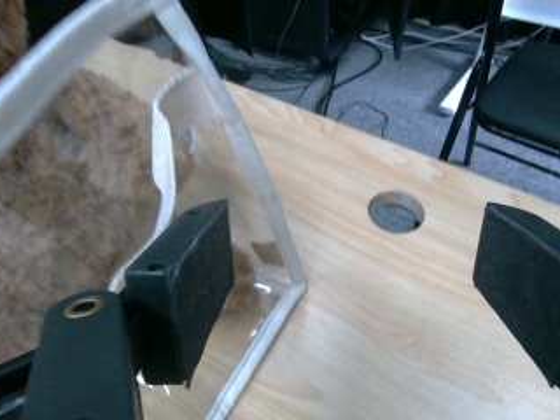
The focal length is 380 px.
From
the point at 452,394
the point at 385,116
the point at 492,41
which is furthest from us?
the point at 385,116

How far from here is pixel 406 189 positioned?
0.34 m

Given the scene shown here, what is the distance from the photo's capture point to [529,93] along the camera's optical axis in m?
0.71

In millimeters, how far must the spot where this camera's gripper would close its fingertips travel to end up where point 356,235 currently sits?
209

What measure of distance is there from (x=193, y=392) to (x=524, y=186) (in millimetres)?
1214

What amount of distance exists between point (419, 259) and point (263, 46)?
149.7cm

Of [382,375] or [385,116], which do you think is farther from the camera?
[385,116]

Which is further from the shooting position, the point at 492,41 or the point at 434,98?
the point at 434,98

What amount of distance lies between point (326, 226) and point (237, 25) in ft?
4.39

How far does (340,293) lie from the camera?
0.28m

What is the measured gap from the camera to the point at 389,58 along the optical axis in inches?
67.37

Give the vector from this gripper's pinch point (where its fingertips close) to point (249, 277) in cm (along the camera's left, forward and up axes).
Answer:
(4.0, 15.1, -3.9)

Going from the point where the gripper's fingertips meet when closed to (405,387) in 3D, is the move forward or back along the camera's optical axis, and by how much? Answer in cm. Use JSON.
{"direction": "forward", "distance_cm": 12.2}

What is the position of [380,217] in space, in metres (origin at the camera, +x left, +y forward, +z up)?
(-0.091, 0.335, -0.007)

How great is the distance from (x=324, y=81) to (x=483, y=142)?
0.70 meters

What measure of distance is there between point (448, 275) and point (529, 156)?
117.5 centimetres

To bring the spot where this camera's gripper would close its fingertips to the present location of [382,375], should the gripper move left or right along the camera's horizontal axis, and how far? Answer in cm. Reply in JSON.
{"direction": "right", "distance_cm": 4.6}

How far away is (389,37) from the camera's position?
72.03 inches

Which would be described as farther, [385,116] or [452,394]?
[385,116]

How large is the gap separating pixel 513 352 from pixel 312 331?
135 millimetres

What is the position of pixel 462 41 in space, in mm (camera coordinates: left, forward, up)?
(-861, 1706, 796)

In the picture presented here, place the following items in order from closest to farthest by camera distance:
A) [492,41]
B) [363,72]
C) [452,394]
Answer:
[452,394], [492,41], [363,72]

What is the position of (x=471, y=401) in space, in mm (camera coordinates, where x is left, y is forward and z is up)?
(-118, 223, -118)

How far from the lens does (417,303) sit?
0.27 metres

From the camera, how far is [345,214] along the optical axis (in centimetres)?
33.1

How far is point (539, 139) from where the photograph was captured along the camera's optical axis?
65.0 centimetres

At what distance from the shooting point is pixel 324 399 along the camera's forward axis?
234 mm
